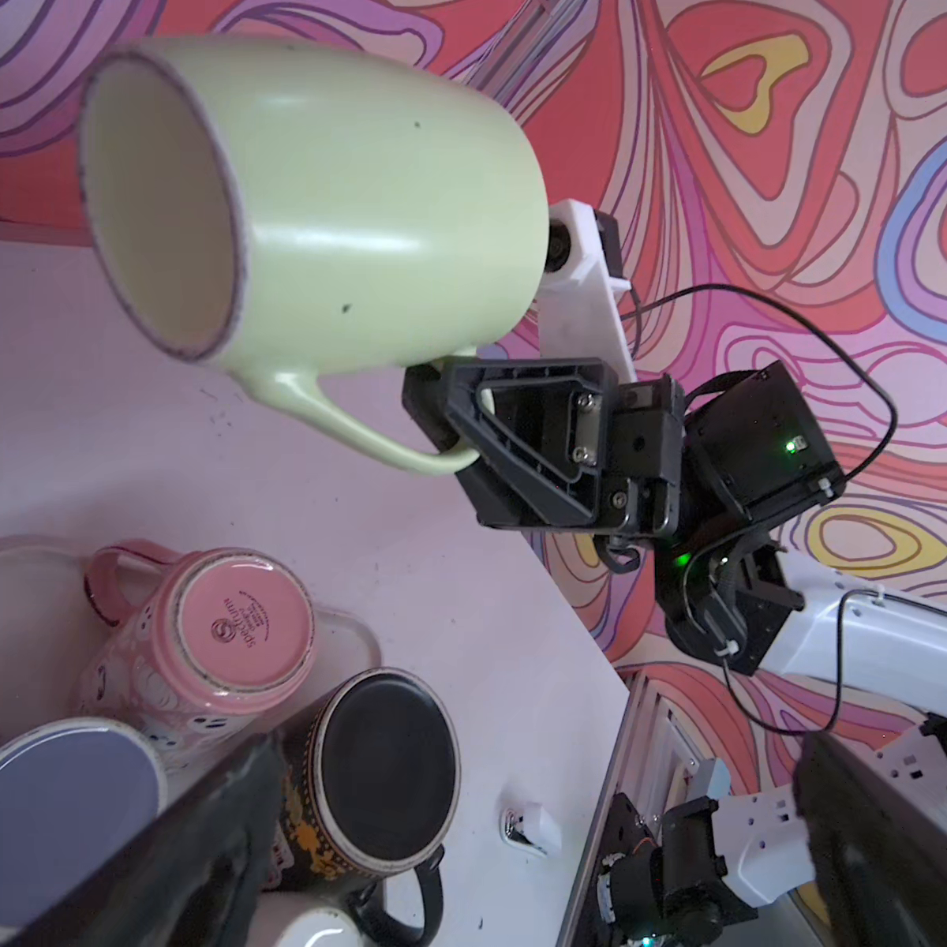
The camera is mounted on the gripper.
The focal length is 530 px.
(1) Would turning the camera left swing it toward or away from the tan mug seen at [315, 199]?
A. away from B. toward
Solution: B
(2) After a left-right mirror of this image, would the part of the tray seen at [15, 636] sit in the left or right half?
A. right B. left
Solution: A
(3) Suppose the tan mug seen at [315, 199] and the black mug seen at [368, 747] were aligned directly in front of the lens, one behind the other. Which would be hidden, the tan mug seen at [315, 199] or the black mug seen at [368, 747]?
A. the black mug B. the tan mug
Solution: A
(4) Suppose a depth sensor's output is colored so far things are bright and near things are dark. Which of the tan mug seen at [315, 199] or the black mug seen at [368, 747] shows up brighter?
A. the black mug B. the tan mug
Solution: A
